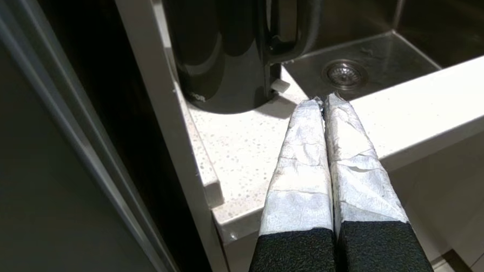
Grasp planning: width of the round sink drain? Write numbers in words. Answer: Eleven centimetres
